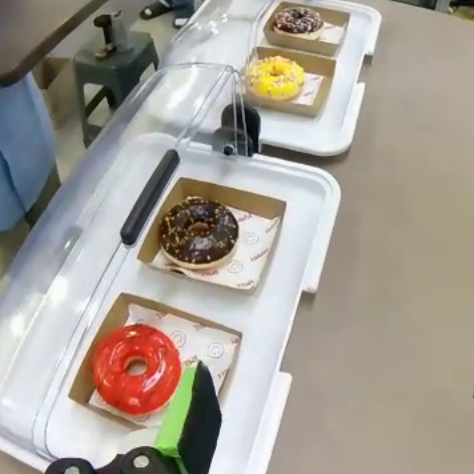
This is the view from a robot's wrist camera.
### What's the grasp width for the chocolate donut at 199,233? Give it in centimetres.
about 9.1 cm

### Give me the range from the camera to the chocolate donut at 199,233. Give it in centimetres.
about 54.4 cm

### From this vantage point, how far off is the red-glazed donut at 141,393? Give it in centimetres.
about 42.0 cm

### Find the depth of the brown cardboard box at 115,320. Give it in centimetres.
about 48.0 cm

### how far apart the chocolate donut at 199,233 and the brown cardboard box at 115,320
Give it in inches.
about 5.4 in

